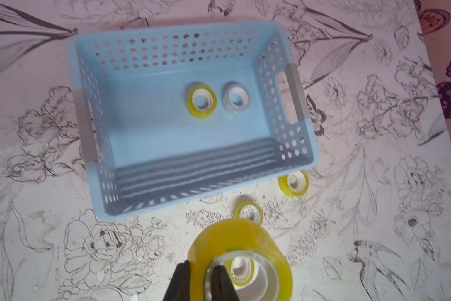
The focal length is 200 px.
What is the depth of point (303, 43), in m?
0.398
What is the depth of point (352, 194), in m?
0.374
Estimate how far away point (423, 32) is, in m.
0.501
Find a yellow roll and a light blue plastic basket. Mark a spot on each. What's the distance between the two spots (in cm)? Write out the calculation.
Yellow roll: at (231, 239), depth ≈ 9.1 cm
Light blue plastic basket: at (161, 158), depth ≈ 31.1 cm
Offset in the image plane ≈ 8.7 cm
Depth offset = 31.1 - 9.1 = 22.0 cm
Total distance = √(offset in the image plane² + depth offset²) = √(8.7² + 22.0²) = 23.7 cm
